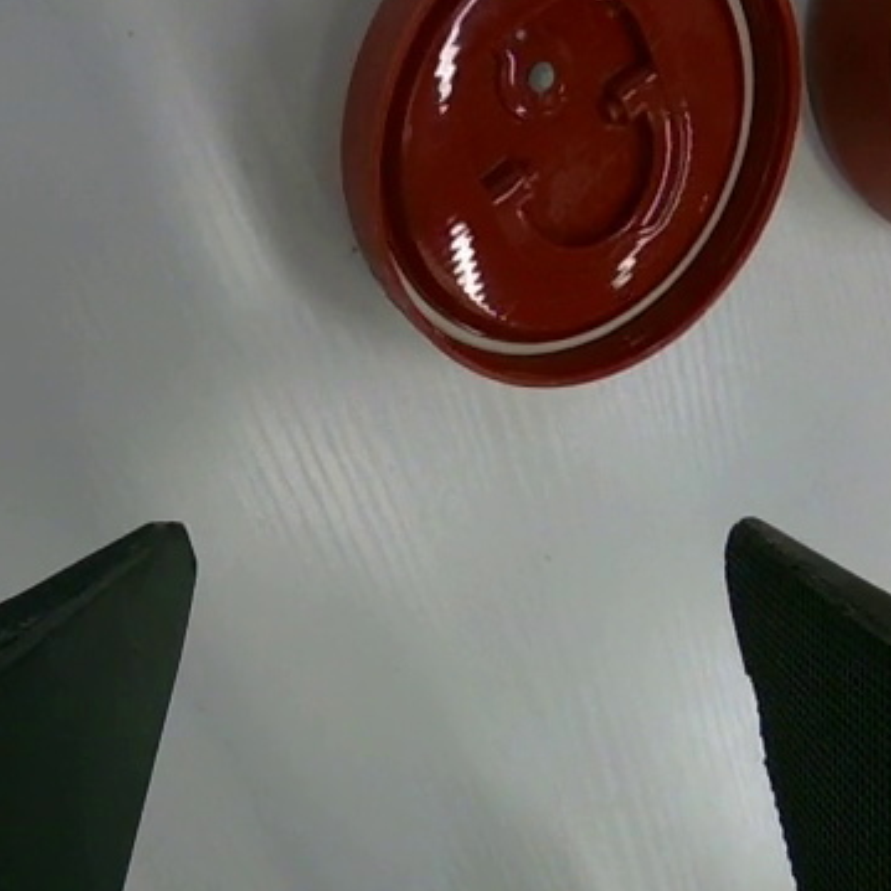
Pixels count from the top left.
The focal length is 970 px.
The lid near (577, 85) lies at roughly 225mm from the camera.
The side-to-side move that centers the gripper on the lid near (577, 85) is 29mm right.
